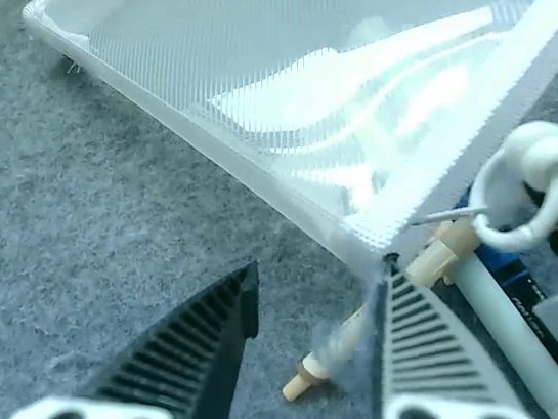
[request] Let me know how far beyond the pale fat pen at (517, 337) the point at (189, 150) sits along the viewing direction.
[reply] 6.2 centimetres
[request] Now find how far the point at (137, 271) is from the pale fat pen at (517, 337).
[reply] 15.3 centimetres
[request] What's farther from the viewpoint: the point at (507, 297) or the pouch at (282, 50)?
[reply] the pouch at (282, 50)
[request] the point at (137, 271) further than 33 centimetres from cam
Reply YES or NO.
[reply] NO
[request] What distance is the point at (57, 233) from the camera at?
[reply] 22.5 centimetres
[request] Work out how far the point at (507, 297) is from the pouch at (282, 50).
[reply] 14.6 centimetres
